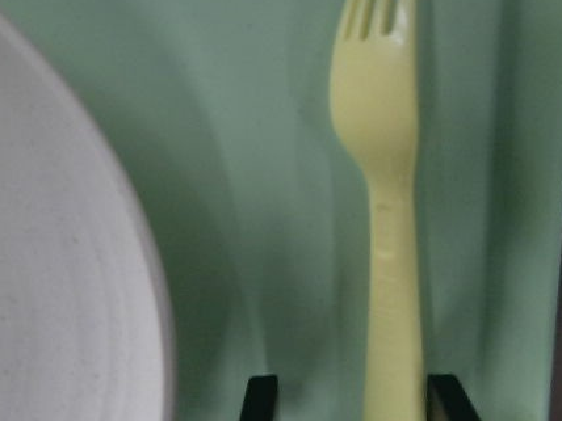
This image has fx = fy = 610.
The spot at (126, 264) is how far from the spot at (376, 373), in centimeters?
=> 7 centimeters
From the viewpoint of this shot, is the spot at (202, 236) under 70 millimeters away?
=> no
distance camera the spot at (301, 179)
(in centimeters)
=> 15 centimeters
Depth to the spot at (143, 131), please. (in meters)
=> 0.15 meters
